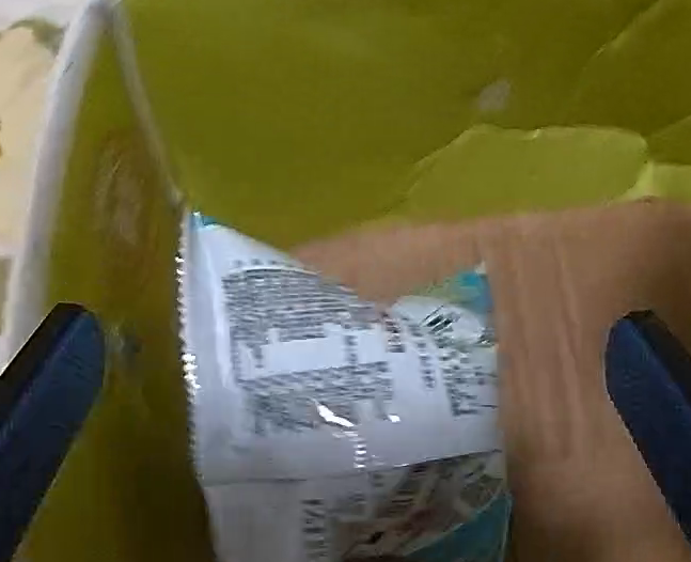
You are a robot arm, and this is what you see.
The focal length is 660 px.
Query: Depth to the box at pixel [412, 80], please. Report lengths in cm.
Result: about 20.9 cm
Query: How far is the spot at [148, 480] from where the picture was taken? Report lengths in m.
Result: about 0.178 m
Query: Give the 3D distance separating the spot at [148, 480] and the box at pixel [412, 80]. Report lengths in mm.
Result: about 150 mm
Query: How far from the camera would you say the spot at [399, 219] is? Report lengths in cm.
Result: about 26.9 cm
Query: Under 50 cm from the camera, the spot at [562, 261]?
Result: yes
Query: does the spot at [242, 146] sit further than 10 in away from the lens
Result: no
